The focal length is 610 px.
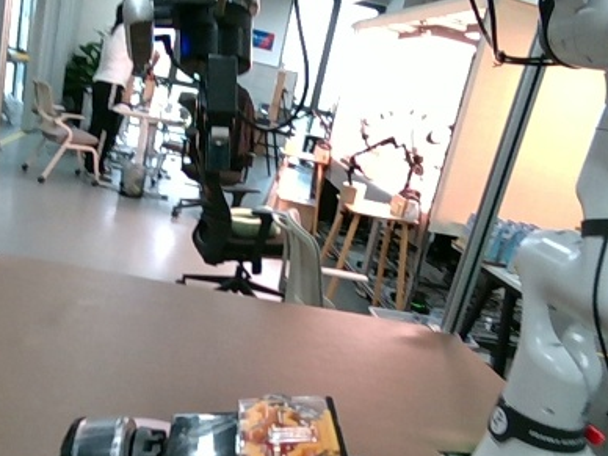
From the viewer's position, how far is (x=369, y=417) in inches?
42.12

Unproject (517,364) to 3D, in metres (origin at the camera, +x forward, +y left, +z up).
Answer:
(0.897, -0.307, -0.198)

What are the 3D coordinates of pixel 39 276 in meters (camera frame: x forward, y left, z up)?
(1.330, 0.602, -0.110)

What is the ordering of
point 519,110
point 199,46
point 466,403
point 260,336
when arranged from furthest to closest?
point 519,110, point 260,336, point 466,403, point 199,46

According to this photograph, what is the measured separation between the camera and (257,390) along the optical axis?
1.059 m

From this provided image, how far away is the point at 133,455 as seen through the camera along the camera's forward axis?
0.136m

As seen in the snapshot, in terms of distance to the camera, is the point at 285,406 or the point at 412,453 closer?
the point at 285,406

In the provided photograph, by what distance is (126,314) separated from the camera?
49.31 inches

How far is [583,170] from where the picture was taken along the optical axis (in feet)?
2.909

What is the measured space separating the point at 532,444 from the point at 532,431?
19mm

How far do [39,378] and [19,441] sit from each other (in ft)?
0.567

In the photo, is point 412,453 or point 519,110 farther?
point 519,110

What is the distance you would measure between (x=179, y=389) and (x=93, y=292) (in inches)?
17.36

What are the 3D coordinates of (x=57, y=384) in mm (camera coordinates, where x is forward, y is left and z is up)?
(916, 390, -248)

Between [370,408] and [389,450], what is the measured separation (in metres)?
0.138

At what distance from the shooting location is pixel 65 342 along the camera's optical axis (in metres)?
1.058

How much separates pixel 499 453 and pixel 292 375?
0.409 meters

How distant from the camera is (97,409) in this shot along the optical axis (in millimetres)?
876

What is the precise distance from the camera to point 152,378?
39.71 inches

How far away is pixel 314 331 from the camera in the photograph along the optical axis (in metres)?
1.416

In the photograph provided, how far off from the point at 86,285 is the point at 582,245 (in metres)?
1.008

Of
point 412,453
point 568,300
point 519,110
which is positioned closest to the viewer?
point 568,300

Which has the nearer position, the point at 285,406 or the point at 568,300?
the point at 285,406
